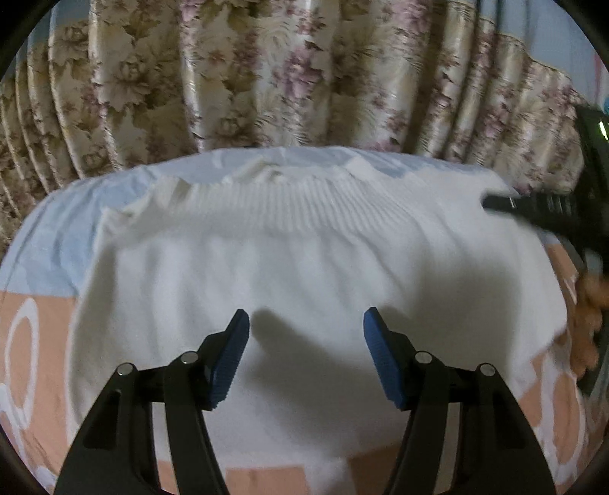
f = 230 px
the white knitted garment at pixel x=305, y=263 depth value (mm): 167
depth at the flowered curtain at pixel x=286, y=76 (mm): 375
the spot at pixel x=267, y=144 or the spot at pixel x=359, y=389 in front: spot at pixel x=359, y=389
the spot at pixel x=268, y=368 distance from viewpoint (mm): 119
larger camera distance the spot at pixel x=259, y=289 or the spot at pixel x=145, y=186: spot at pixel x=145, y=186
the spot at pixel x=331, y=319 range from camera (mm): 142
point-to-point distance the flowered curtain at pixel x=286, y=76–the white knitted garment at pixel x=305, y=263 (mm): 415
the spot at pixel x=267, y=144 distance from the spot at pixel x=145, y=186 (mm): 375
